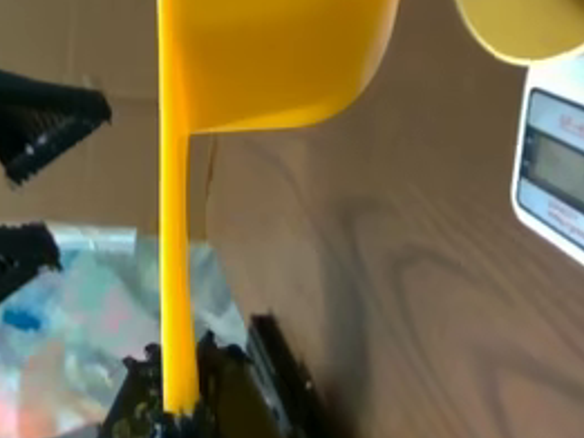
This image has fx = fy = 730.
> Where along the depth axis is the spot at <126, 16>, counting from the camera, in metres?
0.958
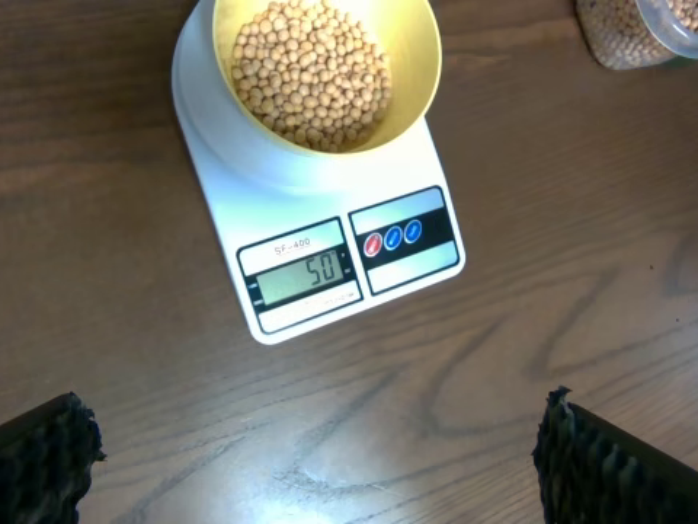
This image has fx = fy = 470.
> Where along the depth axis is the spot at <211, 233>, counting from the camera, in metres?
0.292
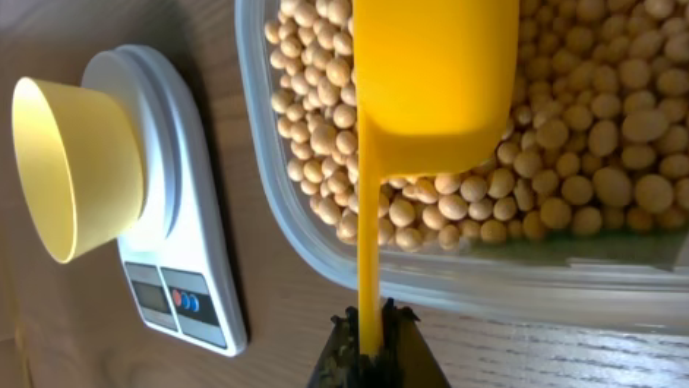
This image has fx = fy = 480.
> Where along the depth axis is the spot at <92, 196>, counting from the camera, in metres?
0.277
